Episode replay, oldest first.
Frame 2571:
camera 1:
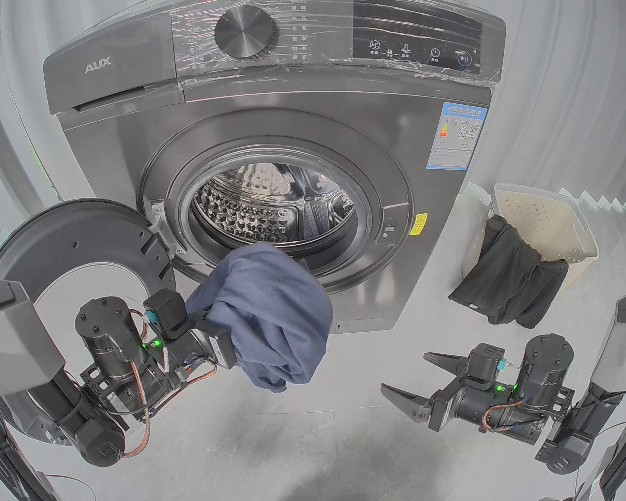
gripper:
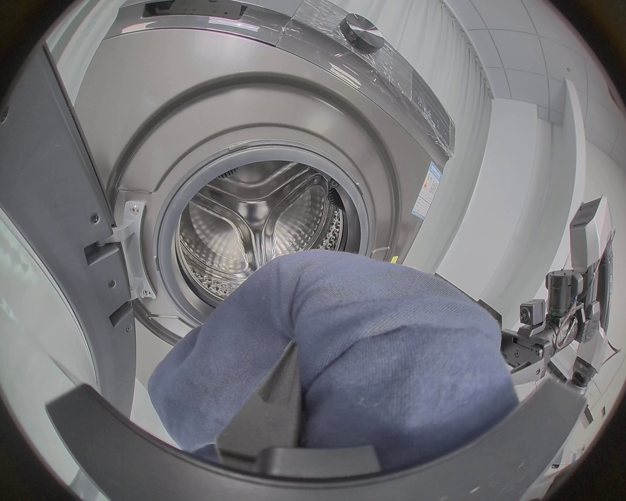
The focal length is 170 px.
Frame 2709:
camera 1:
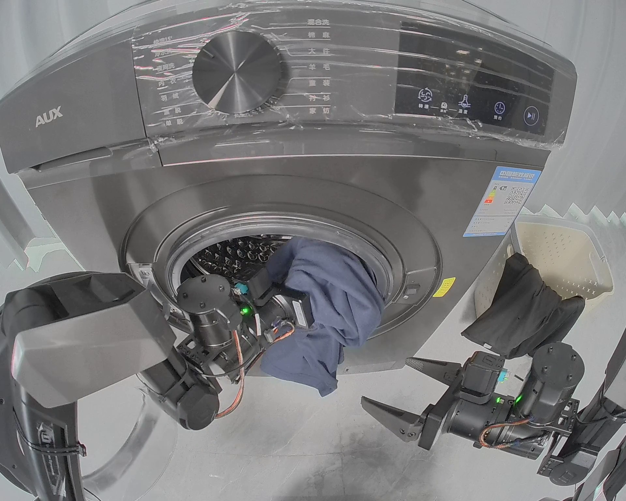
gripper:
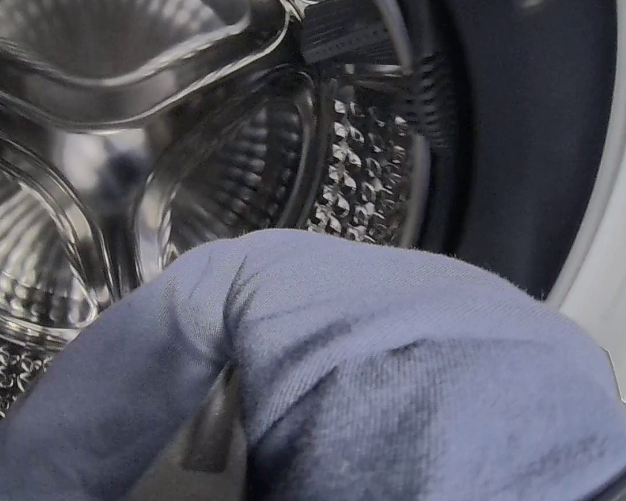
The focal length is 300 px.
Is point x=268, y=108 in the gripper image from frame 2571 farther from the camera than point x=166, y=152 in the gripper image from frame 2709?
no
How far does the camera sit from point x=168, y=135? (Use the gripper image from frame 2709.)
0.24 m
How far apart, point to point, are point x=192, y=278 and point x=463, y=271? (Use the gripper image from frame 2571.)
2.57 m
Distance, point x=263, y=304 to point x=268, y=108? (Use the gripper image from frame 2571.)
0.18 m
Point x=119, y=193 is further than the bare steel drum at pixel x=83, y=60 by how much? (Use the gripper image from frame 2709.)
0.07 m
